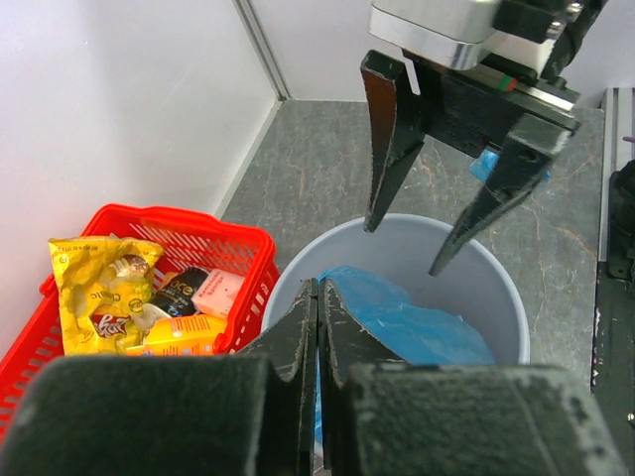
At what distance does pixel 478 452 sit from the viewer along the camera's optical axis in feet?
0.095

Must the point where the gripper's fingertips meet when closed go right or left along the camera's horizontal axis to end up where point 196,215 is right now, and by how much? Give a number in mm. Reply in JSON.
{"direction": "left", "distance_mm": 173}

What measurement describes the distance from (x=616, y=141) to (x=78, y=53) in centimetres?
89.4

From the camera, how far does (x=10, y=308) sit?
1.747ft

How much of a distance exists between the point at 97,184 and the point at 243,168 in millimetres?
357

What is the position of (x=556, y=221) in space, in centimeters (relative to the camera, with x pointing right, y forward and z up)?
(38.9, 64.4, 2.9)

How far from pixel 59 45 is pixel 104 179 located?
0.649 feet

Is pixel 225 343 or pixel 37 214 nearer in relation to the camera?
pixel 225 343

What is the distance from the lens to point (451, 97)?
19.3cm

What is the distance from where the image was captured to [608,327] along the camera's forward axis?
0.545m

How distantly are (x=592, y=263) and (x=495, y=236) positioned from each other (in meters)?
0.146

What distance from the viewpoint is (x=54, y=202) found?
1.847 ft

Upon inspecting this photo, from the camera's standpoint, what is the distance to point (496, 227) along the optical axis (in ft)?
2.190

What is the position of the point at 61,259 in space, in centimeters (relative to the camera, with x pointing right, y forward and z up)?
(-36.5, 53.6, -2.8)

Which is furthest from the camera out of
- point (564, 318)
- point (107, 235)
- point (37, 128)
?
point (107, 235)

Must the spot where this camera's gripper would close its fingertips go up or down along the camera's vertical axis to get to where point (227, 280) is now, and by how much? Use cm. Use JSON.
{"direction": "down", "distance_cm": 4.6}

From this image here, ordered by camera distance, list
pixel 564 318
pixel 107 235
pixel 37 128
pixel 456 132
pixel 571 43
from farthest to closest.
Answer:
pixel 107 235
pixel 564 318
pixel 37 128
pixel 456 132
pixel 571 43

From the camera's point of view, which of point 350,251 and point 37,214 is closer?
point 350,251

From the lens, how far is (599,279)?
0.580 meters

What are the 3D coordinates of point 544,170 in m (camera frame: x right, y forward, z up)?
(0.097, 0.169, 0.030)

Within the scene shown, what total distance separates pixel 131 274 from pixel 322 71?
0.635 meters

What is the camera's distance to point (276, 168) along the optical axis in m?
0.887

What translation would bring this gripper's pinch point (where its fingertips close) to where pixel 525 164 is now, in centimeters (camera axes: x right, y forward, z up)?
(9.1, 2.1, 5.3)

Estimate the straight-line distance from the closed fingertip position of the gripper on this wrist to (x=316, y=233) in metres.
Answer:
0.617

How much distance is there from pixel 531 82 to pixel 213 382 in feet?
0.600

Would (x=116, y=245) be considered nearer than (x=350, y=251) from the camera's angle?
No

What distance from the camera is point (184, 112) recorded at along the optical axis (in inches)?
29.81
